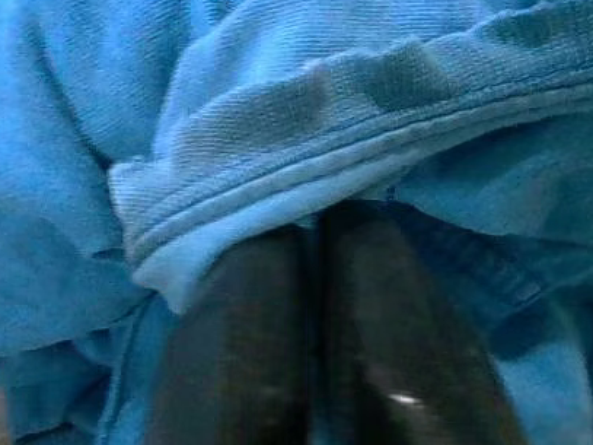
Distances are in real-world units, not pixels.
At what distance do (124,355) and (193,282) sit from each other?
36mm

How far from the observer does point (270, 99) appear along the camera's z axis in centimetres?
7.9

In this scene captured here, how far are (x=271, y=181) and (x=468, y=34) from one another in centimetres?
3.6

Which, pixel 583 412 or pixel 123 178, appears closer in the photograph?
pixel 123 178

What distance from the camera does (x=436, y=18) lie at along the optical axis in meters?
0.090

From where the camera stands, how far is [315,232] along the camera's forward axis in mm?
83

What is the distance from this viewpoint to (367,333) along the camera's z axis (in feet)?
0.213

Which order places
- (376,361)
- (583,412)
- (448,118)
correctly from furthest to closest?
1. (583,412)
2. (448,118)
3. (376,361)

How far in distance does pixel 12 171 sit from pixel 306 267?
55 millimetres

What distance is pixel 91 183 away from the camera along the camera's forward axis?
0.325 ft

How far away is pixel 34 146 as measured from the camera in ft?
0.322

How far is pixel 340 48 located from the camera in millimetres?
86

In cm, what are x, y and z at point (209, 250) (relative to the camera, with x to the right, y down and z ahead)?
(-1.2, 0.4, 7.9)

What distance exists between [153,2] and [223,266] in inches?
1.98

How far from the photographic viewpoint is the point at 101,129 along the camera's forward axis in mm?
98

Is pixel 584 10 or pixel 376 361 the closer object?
pixel 376 361

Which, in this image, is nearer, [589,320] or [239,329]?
[239,329]

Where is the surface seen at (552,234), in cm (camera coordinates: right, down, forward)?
(4.6, 0.2, 11.1)

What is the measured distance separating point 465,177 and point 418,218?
0.013 meters

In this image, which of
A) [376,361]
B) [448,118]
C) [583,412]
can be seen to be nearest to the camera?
[376,361]

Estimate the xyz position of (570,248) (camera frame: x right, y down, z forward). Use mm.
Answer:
(51, 5, 114)

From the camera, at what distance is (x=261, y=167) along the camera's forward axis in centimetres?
8.0
